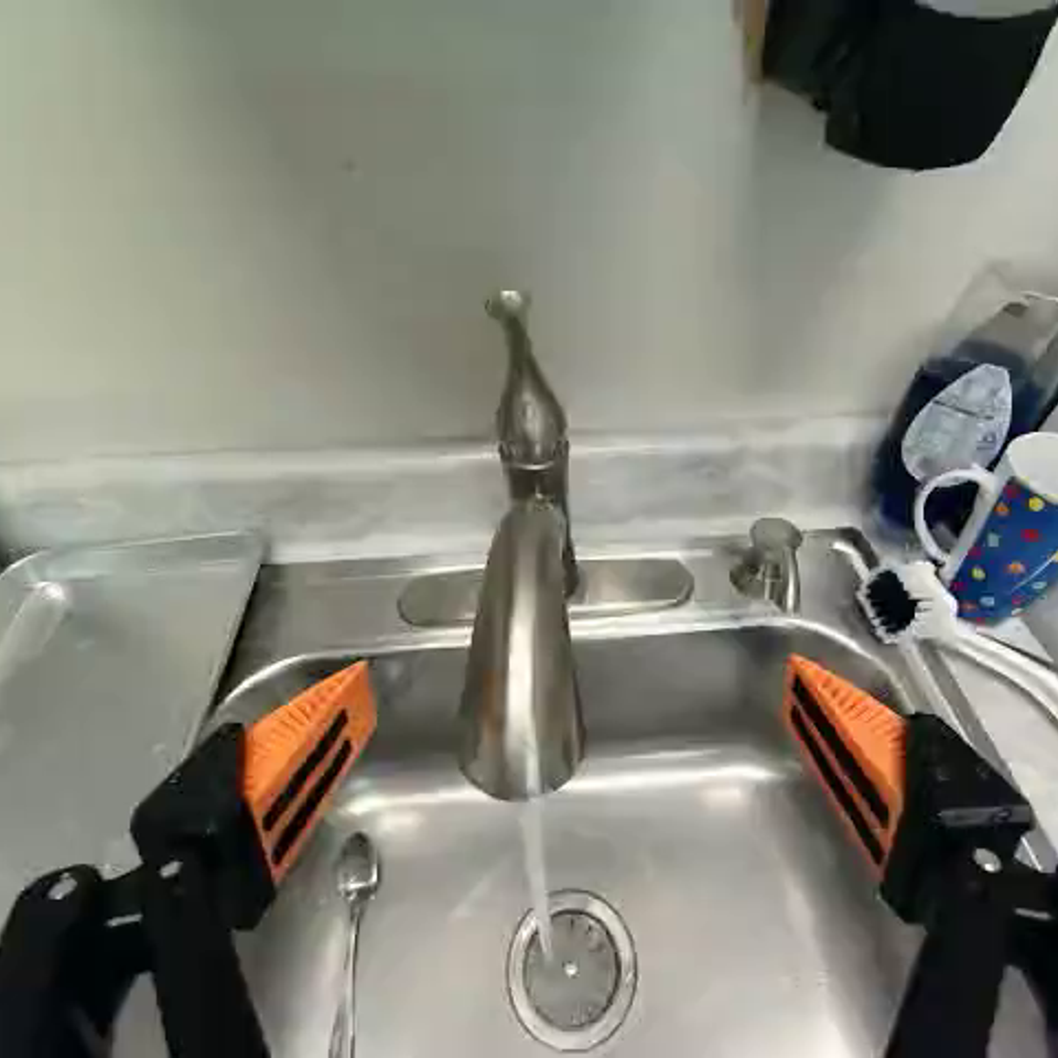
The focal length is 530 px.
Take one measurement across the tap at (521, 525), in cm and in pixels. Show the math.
True size ≈ 22.8 cm
Edges: (521, 294), (521, 799)
Size in pixels = 799 - 294 = 505 px
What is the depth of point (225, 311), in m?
0.372
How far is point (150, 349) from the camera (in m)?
0.387
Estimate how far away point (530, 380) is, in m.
0.317
